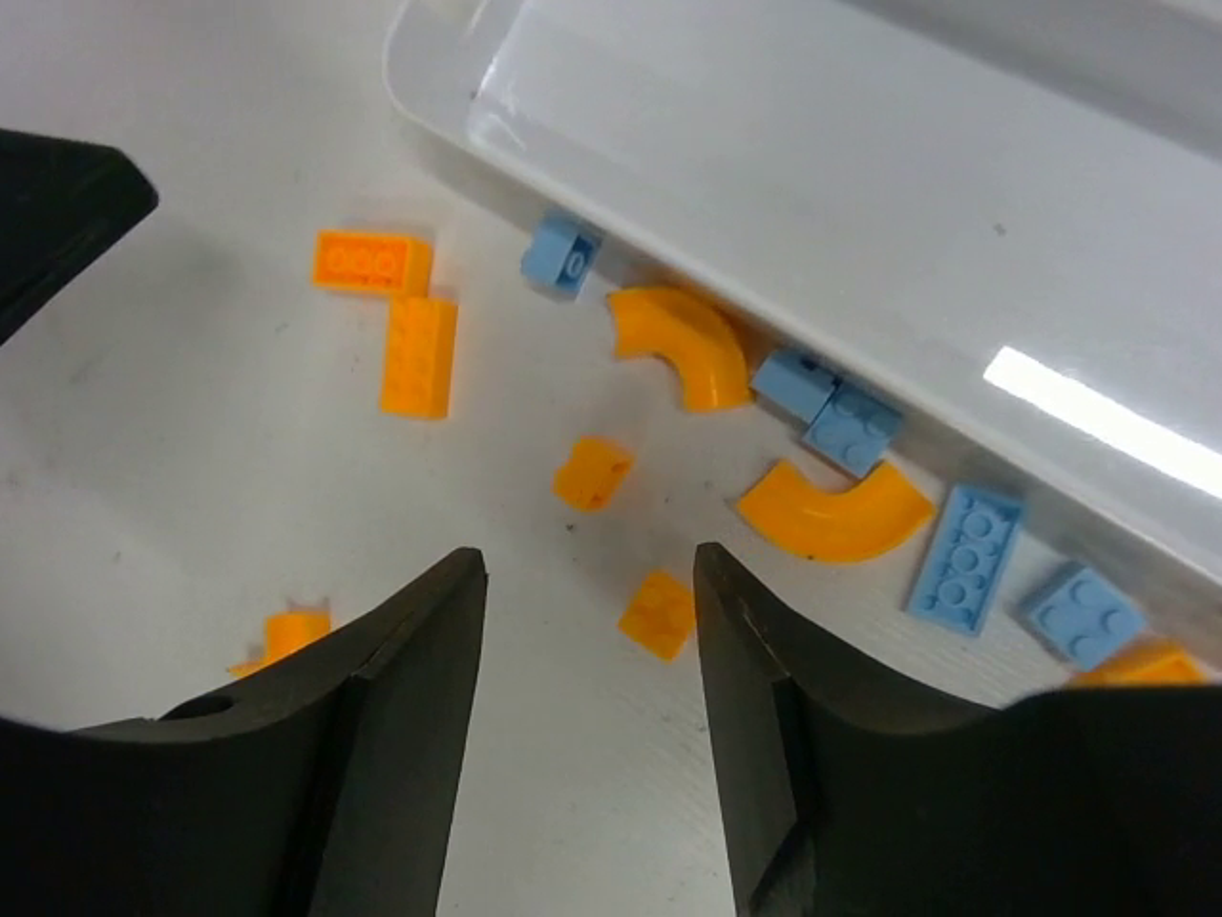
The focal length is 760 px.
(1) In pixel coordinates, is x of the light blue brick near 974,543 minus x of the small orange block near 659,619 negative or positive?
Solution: Positive.
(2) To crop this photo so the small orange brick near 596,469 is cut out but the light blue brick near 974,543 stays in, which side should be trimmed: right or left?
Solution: Left.
